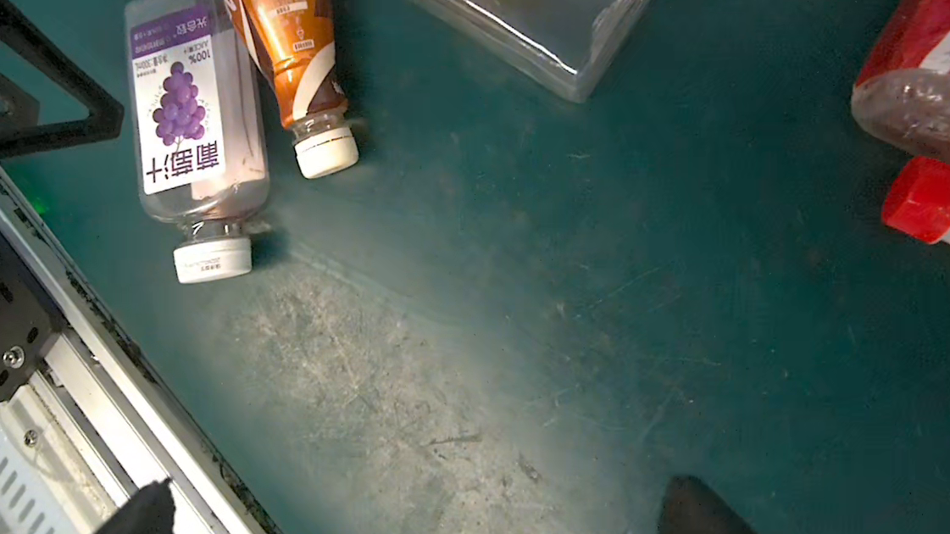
> is the claw on the right of the red cap near <925, 202>?
No
> Will the fingertips go beyond the red cap near <925, 202> if the gripper is pushed forward 30 centimeters?
Yes
